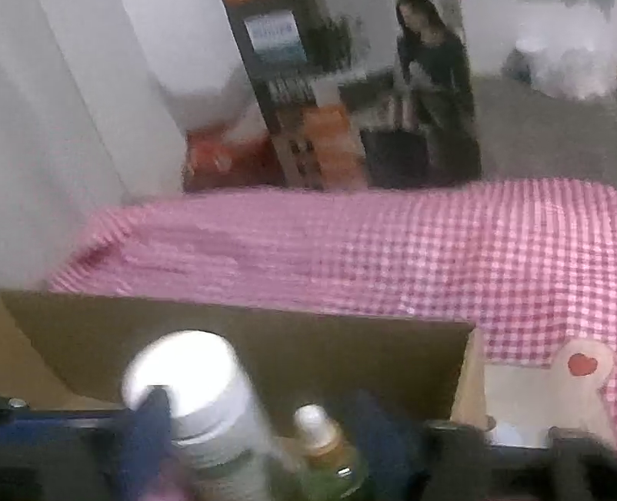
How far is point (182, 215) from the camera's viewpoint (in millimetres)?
500

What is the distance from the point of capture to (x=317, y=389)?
0.289 m

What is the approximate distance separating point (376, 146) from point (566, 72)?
0.677 meters

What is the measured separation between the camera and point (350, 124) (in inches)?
44.70

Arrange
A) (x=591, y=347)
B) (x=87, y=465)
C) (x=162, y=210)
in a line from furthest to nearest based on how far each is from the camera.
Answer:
(x=162, y=210)
(x=591, y=347)
(x=87, y=465)

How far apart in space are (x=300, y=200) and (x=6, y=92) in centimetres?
101.9

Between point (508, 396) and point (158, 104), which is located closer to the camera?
point (508, 396)

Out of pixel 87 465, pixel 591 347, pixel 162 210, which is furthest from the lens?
pixel 162 210

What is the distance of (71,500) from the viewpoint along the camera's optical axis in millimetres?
68

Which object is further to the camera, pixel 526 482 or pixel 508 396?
pixel 508 396

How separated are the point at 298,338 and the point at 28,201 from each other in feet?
4.007

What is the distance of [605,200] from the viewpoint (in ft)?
1.352

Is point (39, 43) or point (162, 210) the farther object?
point (39, 43)

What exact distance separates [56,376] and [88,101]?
1191 millimetres

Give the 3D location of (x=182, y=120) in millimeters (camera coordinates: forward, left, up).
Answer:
(1457, 324, 341)

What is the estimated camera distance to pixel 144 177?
155.2 centimetres

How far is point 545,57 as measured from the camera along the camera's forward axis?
4.772 feet

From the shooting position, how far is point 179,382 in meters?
0.248

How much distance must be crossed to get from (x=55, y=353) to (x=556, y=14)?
1.538 m

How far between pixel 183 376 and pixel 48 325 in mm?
150

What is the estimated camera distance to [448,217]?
1.401 ft

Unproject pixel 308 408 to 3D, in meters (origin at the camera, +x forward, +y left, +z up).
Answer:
(0.234, 0.000, -0.065)

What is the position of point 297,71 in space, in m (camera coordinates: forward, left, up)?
(1.080, 0.018, 0.344)
